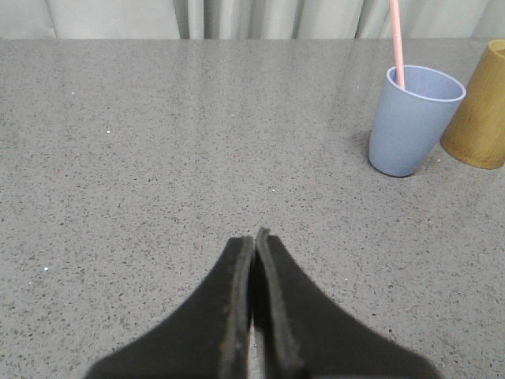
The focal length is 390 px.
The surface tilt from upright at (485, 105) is 1 degree.
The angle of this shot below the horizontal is 42 degrees.
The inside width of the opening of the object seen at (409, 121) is 2.8 inches.
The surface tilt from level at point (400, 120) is 83 degrees.
